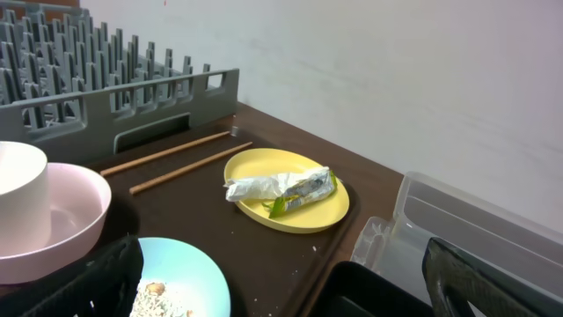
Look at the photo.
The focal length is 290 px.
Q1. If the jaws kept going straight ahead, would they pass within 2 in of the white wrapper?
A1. no

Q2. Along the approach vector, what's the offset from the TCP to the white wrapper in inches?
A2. 9.7

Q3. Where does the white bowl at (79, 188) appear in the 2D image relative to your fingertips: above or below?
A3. above

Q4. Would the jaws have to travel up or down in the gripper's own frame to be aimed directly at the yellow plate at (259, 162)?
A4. down

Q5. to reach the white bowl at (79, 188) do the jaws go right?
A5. no

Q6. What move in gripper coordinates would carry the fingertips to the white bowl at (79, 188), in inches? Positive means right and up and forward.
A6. (-8.0, -3.0, 6.9)

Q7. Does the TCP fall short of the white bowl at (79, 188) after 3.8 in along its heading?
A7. yes

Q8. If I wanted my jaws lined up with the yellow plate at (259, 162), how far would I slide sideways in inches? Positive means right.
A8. -1.4

